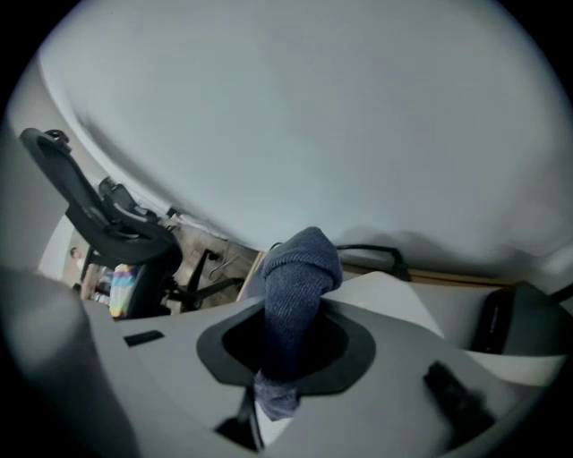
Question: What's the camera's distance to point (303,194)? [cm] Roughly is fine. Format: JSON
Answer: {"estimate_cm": 14}

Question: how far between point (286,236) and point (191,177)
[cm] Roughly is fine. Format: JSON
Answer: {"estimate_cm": 21}

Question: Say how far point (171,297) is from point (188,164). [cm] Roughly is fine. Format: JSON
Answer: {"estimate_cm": 71}

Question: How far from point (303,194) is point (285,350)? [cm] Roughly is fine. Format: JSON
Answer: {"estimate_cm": 13}

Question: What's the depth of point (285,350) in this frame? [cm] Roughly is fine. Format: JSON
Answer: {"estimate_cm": 7}

